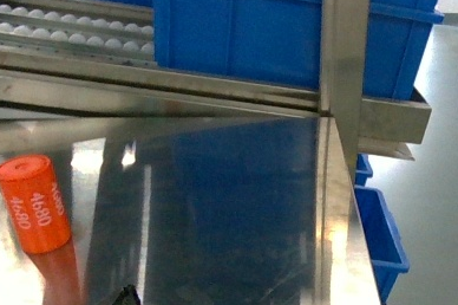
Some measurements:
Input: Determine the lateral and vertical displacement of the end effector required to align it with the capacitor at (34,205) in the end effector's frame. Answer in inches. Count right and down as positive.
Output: [-9.3, 6.0]
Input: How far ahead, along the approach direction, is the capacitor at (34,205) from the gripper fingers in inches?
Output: 11.0
